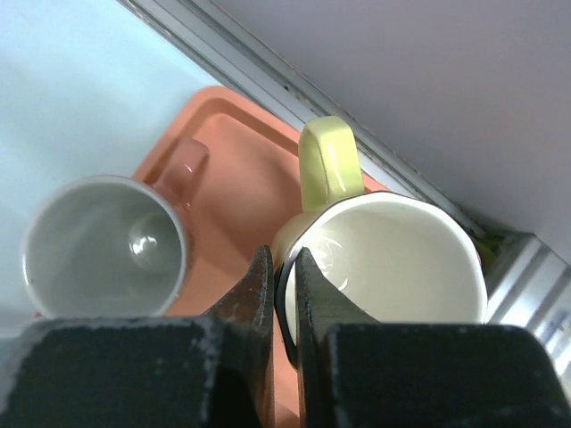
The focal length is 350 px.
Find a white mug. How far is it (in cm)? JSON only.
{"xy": [105, 249], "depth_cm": 18.5}
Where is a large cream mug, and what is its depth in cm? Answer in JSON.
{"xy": [389, 249], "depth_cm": 17.1}
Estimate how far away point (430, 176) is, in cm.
31.8
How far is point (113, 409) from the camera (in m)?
0.03
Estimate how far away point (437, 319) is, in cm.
15.5
